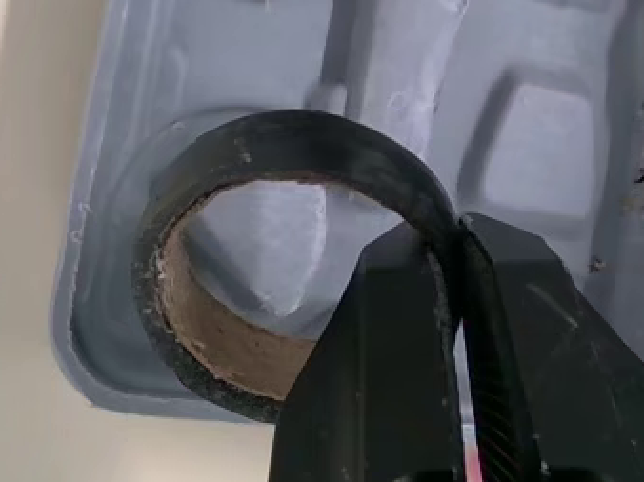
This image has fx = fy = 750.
Input: What distance is the surface at (387, 84) from the camera at? (Unit: millimetres)
Output: 138
Input: Give the 3D distance separating the black tape roll at (275, 140) and the surface at (587, 359). (Unit: millimetres)
Output: 41
Input: How far is the surface at (199, 52) from the surface at (267, 29)? (Unit: millimetres)
Output: 13
Input: I want to know how far the black tape roll at (275, 140) is from the camera. (Unit: millimetres)
Output: 86
Input: Is the surface at (267, 29) nearer to the point the photo was taken from than the surface at (138, 290)? Write 1 for yes and 0 for no.
Output: 0
Input: The surface at (587, 359) or the surface at (199, 52), which one's closer?
Output: surface at (587, 359)
Input: Estimate the distance from the camera to the surface at (359, 37). (Unit: millimetres)
Output: 137
